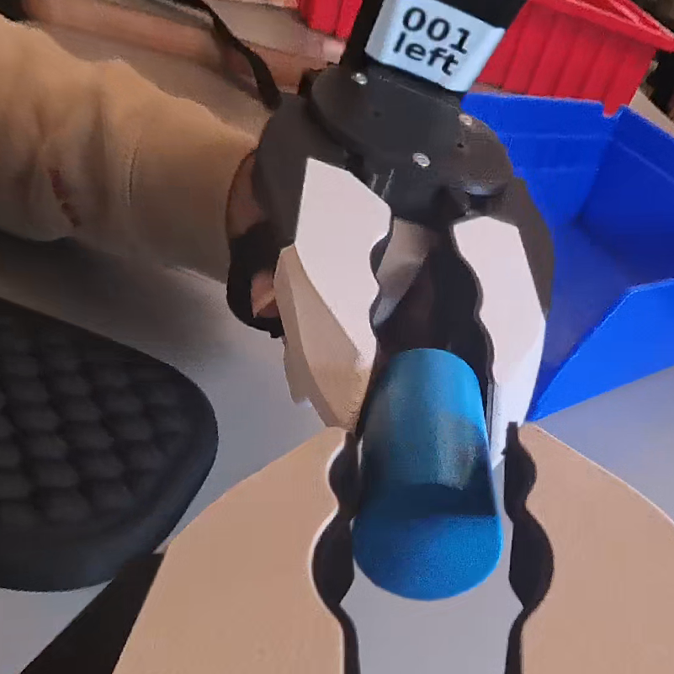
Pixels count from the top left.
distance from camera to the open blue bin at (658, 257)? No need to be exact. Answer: 578 millimeters
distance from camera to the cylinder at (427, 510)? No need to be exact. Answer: 122 millimeters
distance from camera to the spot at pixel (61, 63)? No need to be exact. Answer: 357 millimeters
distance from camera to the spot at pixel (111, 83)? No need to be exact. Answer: 348 millimeters
